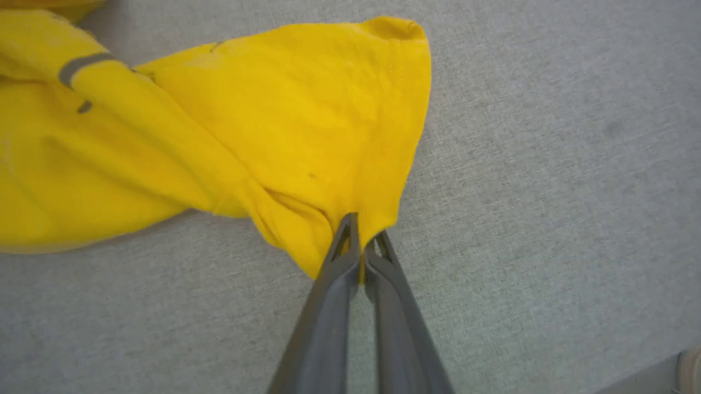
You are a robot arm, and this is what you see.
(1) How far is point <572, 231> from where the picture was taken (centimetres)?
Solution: 13.2 centimetres
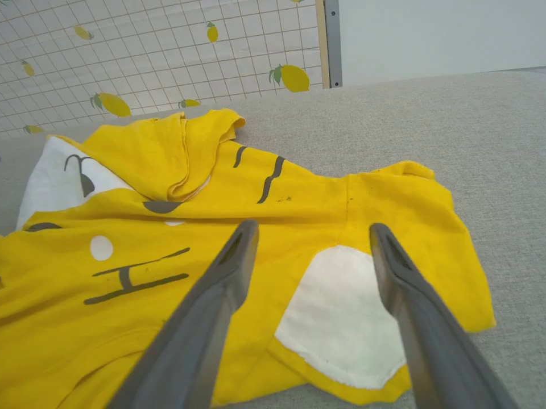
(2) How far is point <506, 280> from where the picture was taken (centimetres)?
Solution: 13.4 centimetres
